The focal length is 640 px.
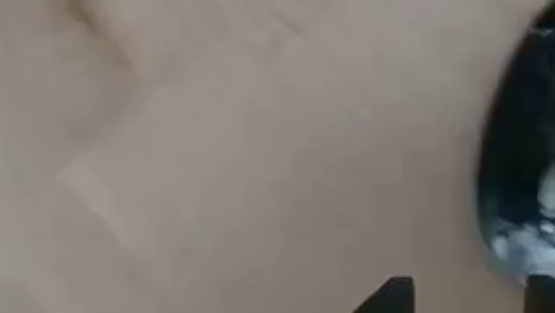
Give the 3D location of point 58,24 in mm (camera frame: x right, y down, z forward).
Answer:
(-43, -27, 143)

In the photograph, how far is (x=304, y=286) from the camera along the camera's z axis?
0.131 meters

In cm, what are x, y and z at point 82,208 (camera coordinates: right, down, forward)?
(-3.9, 1.1, 14.0)

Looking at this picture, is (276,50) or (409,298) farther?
(276,50)

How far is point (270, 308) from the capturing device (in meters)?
0.132

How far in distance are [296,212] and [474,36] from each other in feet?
0.169

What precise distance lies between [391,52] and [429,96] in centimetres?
1.2

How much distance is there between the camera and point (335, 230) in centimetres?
13.1

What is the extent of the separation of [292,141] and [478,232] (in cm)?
4.2

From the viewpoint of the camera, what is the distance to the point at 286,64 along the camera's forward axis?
134 millimetres

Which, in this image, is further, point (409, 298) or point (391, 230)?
point (391, 230)

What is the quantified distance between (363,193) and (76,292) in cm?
6.2

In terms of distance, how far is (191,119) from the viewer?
0.137m

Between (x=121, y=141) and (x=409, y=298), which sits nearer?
(x=409, y=298)

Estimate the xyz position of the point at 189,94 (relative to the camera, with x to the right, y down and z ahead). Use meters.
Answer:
(-0.017, -0.013, 0.137)

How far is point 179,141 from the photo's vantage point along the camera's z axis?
0.137 meters

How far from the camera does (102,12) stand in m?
0.141

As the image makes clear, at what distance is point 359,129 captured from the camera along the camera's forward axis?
13.1 cm

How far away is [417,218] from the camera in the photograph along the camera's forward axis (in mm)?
128

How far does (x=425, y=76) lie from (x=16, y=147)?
0.277 ft

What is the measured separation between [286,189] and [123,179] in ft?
0.109
